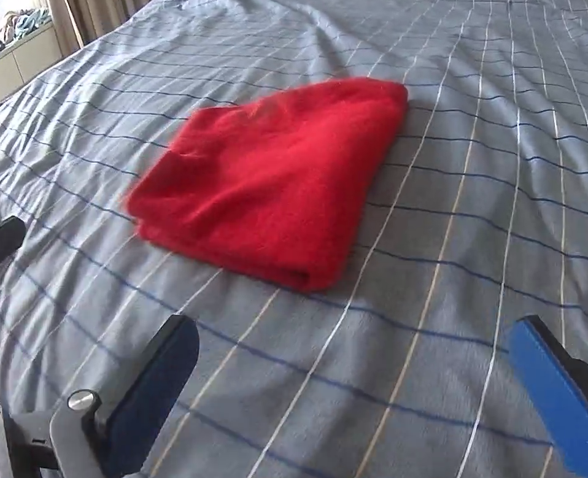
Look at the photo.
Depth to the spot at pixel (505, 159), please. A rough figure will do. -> 12 in
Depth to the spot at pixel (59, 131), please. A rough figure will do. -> 19 in
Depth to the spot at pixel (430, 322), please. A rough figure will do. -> 8 in
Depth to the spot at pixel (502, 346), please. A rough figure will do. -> 8 in
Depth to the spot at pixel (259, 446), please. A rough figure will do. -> 7 in
